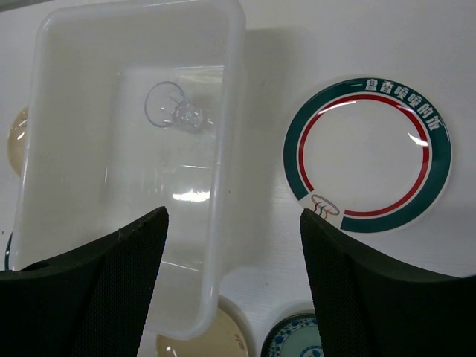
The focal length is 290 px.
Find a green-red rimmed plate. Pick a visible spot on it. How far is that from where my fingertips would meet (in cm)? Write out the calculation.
Where the fingertips would meet: at (233, 213), depth ≈ 14.9 cm
Green-red rimmed plate: at (368, 152), depth ≈ 37.6 cm
Forward = object depth - fingertip depth = 37.6 - 14.9 = 22.7 cm
Right of the fingertips ≈ 16.6 cm
Down from the fingertips ≈ -4.9 cm
Distance = sqrt(forward^2 + right^2 + down^2) = sqrt(22.7^2 + 16.6^2 + (-4.9)^2) = 28.5 cm
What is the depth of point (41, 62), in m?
0.404
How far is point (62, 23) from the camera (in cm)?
40.0
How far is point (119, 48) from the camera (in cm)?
45.4
